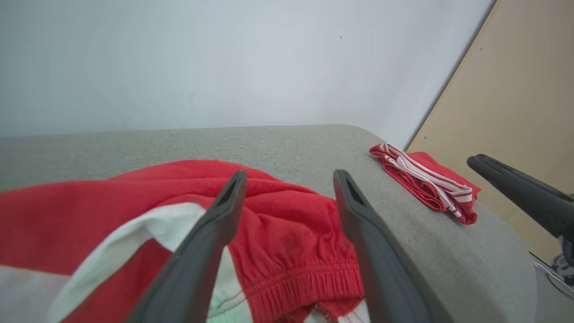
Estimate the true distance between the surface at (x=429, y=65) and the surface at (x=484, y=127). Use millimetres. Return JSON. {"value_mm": 315}
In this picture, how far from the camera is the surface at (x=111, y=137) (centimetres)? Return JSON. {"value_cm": 25.9}
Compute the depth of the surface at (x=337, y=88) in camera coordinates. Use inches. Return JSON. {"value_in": 28.5}
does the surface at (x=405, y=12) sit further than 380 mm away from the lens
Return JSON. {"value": true}
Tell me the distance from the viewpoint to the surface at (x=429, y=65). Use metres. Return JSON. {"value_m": 0.868}
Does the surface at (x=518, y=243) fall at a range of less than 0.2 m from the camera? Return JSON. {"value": false}
